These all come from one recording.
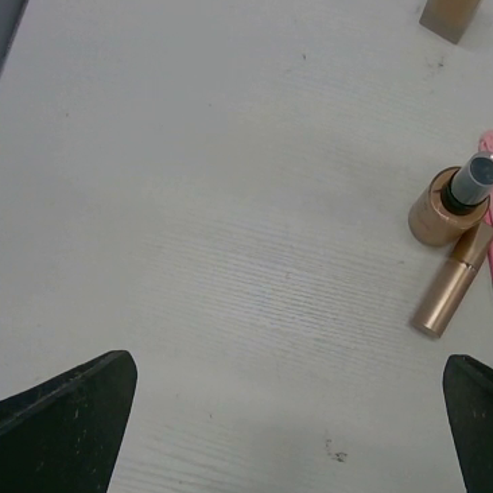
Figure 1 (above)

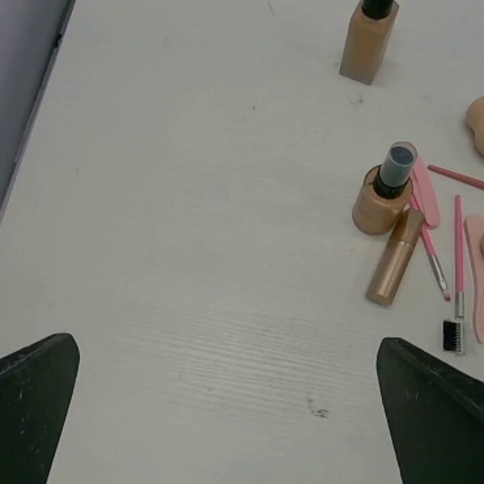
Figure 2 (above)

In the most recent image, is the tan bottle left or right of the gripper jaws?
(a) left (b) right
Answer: b
